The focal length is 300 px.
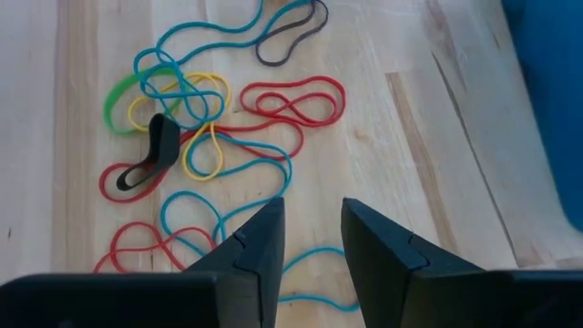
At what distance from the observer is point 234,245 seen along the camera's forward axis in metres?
0.069

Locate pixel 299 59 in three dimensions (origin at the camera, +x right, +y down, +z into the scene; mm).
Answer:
(7, -82, 236)

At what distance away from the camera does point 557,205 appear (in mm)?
201

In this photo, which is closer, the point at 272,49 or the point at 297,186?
the point at 297,186

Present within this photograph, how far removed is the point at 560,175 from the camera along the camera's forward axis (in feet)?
0.656

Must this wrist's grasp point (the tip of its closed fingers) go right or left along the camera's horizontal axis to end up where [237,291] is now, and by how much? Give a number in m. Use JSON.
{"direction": "left", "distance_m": 0.018}

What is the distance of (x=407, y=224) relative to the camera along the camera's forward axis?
19.6cm

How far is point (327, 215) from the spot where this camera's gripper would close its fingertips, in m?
0.091

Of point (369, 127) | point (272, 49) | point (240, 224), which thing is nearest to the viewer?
point (240, 224)

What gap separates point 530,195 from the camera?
0.203m

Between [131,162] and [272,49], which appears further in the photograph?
[272,49]

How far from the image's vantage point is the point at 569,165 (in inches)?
7.60

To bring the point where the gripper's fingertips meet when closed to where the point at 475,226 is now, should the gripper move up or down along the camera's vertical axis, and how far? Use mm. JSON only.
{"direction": "down", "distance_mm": 24}

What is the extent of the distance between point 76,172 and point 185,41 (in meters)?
0.128

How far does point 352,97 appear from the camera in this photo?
22.5cm

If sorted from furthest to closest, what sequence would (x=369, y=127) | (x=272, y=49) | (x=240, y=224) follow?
(x=272, y=49) → (x=369, y=127) → (x=240, y=224)

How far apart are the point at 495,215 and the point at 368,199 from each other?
0.086m

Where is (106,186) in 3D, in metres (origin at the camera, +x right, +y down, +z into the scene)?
(-0.126, 0.016, 0.202)

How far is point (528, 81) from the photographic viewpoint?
0.743ft

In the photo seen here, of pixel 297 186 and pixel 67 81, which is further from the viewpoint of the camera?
pixel 67 81

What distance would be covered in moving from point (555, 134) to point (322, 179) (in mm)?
163

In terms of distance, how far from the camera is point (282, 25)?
246 millimetres

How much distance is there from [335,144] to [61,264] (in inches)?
7.68

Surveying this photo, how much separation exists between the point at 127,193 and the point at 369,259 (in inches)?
7.02

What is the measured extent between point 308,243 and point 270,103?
4.12 inches

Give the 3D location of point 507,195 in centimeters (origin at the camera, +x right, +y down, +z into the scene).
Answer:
(15.0, 2.2, 20.3)

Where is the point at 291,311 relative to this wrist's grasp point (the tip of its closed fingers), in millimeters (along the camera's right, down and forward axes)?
(-10, 71, 70)
